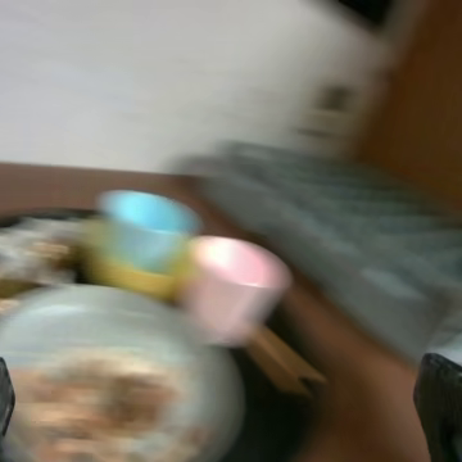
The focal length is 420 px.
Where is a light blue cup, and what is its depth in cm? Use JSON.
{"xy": [140, 243], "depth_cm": 38.4}
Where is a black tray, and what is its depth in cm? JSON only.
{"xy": [280, 412], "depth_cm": 35.5}
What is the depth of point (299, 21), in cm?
73.4
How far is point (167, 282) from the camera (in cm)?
39.6
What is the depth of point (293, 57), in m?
0.770
